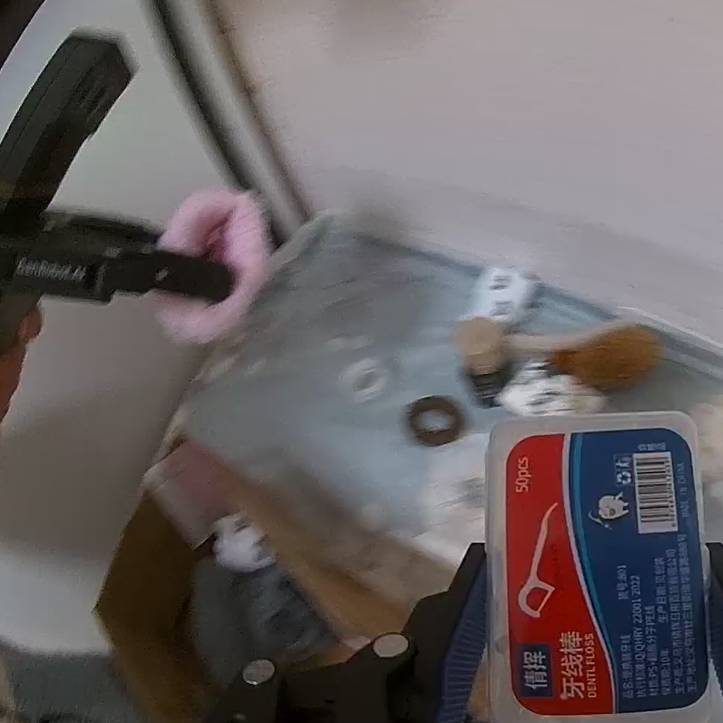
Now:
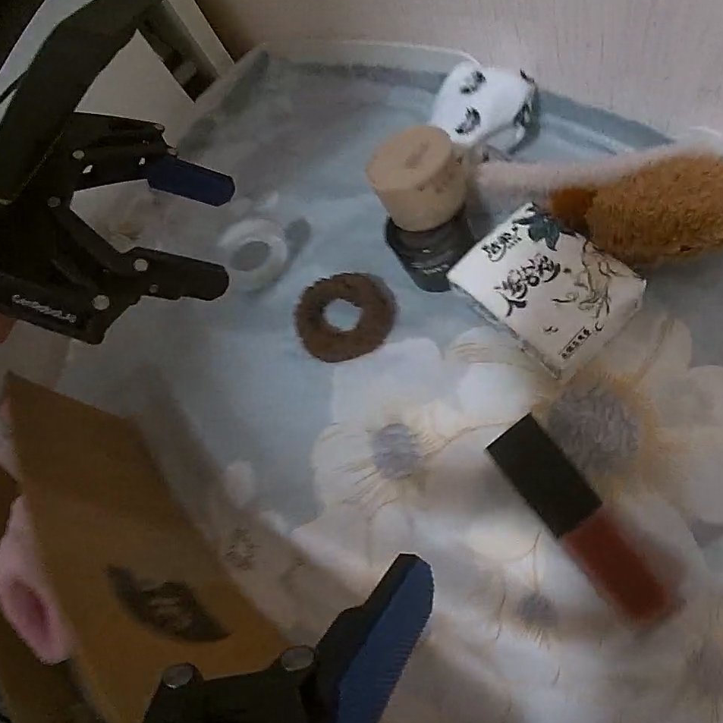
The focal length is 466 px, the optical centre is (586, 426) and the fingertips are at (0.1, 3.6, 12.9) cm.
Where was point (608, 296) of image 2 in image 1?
[586, 405]
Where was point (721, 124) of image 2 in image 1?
[639, 303]
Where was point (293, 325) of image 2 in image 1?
[400, 426]
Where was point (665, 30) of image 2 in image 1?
[605, 255]
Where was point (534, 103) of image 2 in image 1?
[537, 292]
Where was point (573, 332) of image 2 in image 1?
[568, 425]
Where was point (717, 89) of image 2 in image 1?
[633, 284]
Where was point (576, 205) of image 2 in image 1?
[565, 358]
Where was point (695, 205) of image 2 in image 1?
[627, 355]
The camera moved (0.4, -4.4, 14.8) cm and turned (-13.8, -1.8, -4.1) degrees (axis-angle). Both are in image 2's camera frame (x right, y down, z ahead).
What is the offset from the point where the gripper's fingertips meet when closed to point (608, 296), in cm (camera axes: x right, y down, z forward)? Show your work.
Match in image 1: (586, 405)
Lens distortion: small
Without the rotation = (586, 405) rotated by (13.8, 1.8, 4.1) degrees = (607, 290)
Shift in y = 290 - 296 = -6 px, too small to triangulate
Depth: about 15.2 cm
Right of the camera: about 0.8 cm
Down from the camera: about -4.4 cm
From the fingertips = (right, down, depth) - fingertips = (0.8, -4.4, 15.2) - (0.1, 3.6, 12.9) = (0.7, -8.0, 2.3) cm
Between the fingers? no
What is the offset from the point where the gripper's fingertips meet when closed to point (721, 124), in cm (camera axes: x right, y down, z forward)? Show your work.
Match in image 1: (639, 303)
Lens distortion: too large to triangulate
Depth: about 15.3 cm
Right of the camera: about 5.4 cm
Down from the camera: about -12.2 cm
From the fingertips = (right, down, depth) - fingertips = (5.4, -12.2, 15.3) - (0.1, 3.6, 12.9) = (5.3, -15.8, 2.4) cm
Between the fingers? no
